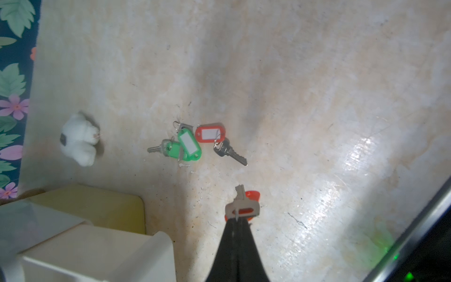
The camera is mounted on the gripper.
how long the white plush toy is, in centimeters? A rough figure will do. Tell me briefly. Best guess, 8 cm.
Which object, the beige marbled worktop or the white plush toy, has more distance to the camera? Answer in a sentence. That's the white plush toy.
